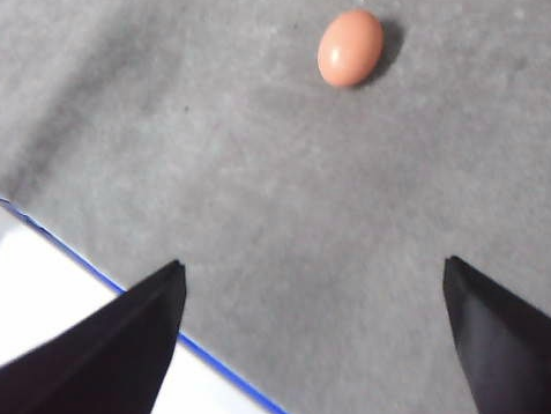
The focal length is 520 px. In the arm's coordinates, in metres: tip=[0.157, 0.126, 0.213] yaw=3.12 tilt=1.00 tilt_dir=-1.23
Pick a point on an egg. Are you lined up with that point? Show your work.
Egg: pixel (350, 46)
Spot straight below the gripper: (495, 376)
Gap right in the picture ~ -0.052 m
Gap up in the picture ~ 0.207 m
Picture right, in the arm's axes = (cos(yaw), sin(yaw)) = (cos(3.12), sin(3.12)) = (-1.000, 0.022)
Picture up, in the arm's axes = (-sin(yaw), cos(yaw)) = (-0.022, -1.000)
Move = gap right * picture right + gap up * picture up = -0.052 * (-1.000, 0.022) + 0.207 * (-0.022, -1.000) = (0.047, -0.208) m
Goal = tip + move = (0.157, 0.126) + (0.047, -0.208) = (0.204, -0.082) m
Length of the move = sqrt(0.047**2 + (-0.208)**2) = 0.213 m
Lined up (within 0.02 m)? 0.213 >= 0.02, so no
